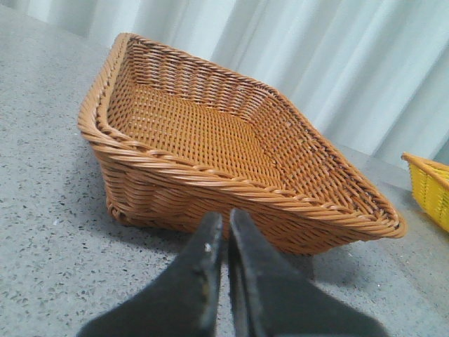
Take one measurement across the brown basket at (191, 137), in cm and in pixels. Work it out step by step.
Real size: about 22.2 cm
Edge pixels: (81, 110), (404, 232)
Size in the image = sqrt((404 - 81)^2 + (232 - 110)^2) = 345 px
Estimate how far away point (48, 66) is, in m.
0.394
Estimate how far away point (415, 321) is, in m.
0.269
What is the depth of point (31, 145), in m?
0.255
